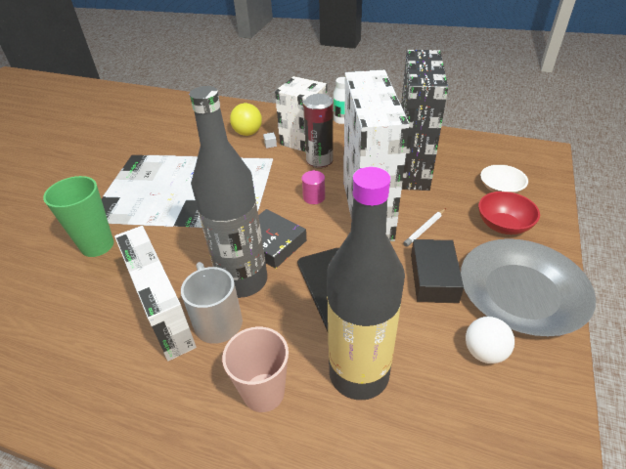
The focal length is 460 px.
Say the depth of the bottle at (226, 198). Roughly is fine. -> 551 millimeters
does the cup at (257, 363) sit closer to the lens than the point at (239, 283) does -> yes
Estimate how far from the lens the box at (156, 293) is. Roughly is fine. -> 566 millimeters
